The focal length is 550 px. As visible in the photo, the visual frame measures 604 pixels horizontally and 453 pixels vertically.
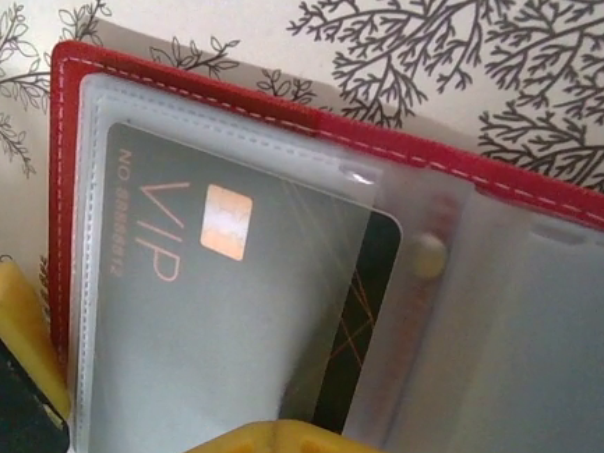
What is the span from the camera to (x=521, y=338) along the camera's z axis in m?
0.078

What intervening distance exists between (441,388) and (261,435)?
0.094 ft

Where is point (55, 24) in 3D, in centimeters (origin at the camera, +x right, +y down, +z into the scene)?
(-5.2, -4.3, 11.3)

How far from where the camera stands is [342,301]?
0.289ft

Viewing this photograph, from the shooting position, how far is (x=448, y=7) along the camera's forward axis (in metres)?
0.076

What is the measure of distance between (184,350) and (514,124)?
7.1 cm

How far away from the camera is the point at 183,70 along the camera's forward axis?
0.099 m

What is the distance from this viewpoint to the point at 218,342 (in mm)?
102

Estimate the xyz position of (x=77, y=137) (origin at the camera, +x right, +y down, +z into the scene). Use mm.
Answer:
(-46, -18, 109)

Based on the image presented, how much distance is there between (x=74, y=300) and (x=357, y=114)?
7.6cm

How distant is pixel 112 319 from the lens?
0.372 ft

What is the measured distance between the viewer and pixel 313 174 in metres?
0.085

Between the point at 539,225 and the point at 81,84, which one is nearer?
the point at 539,225

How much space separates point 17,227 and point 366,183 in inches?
3.90

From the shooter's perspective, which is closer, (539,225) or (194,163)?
(539,225)

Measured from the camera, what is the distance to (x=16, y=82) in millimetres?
123

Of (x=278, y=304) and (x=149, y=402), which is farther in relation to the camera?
(x=149, y=402)

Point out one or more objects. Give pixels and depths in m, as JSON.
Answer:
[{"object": "red card holder", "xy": [237, 94], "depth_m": 0.091}, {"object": "black credit card", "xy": [195, 310], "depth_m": 0.102}]
